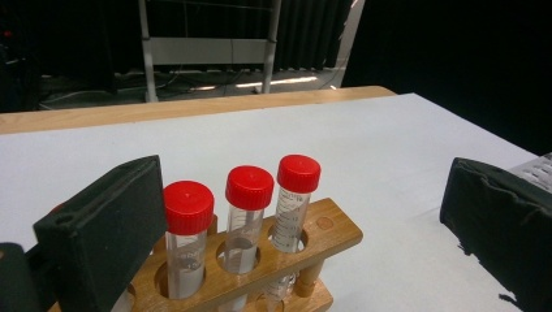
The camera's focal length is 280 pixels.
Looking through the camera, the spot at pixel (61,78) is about 5.8 feet away.
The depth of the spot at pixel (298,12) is 7.3 feet.
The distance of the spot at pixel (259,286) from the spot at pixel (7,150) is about 1.1 feet.
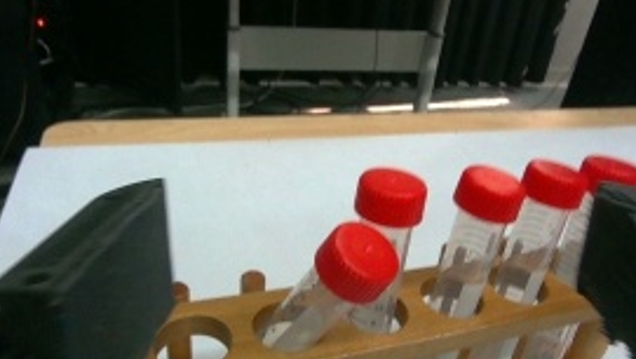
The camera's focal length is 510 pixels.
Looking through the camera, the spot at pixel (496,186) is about 0.5 feet away.
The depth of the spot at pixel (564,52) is 8.8 feet.
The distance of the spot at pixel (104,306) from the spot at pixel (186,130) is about 1.5 feet.
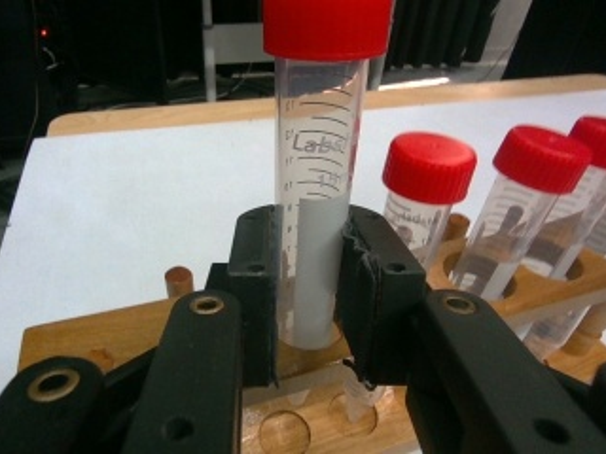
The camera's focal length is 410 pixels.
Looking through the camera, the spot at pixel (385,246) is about 0.3 feet away.
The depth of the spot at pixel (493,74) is 8.1 feet.
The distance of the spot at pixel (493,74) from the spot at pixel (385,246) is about 9.0 feet.
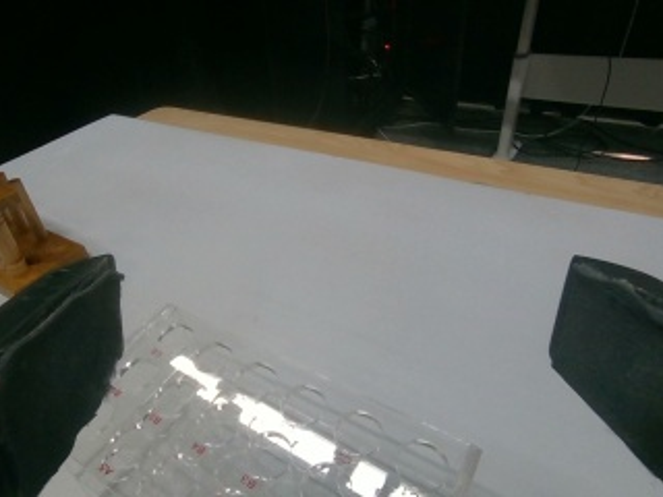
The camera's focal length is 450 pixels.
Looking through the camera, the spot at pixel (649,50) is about 5.3 feet away.
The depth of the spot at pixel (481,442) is 0.8 feet.
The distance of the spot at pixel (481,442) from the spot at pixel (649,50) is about 6.2 feet.
